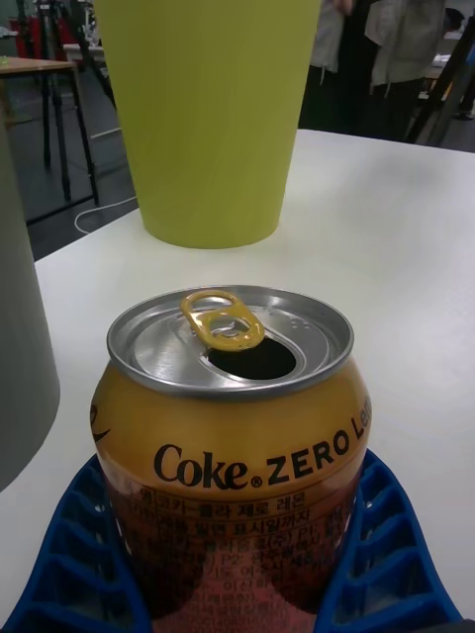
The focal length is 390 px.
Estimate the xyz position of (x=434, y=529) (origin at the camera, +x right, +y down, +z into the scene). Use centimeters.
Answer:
(9.8, 10.4, 18.9)

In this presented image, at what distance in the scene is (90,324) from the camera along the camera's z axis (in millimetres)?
303

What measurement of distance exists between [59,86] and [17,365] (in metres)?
3.04

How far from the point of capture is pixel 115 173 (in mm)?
2873

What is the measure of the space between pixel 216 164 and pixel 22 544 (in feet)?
1.00

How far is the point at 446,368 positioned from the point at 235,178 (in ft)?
0.78

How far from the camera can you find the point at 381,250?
0.41 meters

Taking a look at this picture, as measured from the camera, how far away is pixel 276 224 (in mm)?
446

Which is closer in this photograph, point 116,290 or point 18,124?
point 116,290

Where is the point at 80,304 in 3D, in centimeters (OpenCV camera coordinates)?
(-13.0, -1.2, 32.4)

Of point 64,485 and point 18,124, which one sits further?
point 18,124

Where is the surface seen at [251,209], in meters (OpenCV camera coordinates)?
(0.016, -0.110, 0.390)

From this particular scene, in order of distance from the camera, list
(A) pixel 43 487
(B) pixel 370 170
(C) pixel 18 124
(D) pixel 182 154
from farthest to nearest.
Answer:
(C) pixel 18 124
(B) pixel 370 170
(D) pixel 182 154
(A) pixel 43 487

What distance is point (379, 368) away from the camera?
0.28m

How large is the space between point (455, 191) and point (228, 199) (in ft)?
1.29

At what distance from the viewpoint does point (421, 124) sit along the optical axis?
1393 millimetres

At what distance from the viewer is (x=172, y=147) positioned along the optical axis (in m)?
0.34

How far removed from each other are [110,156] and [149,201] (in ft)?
10.29

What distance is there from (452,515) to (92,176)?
8.738ft

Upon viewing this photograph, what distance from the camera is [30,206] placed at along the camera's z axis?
2318 millimetres

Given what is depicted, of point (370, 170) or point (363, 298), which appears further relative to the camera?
point (370, 170)

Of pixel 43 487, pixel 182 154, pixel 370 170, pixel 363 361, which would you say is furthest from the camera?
pixel 370 170

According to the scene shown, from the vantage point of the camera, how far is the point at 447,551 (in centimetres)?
18.2
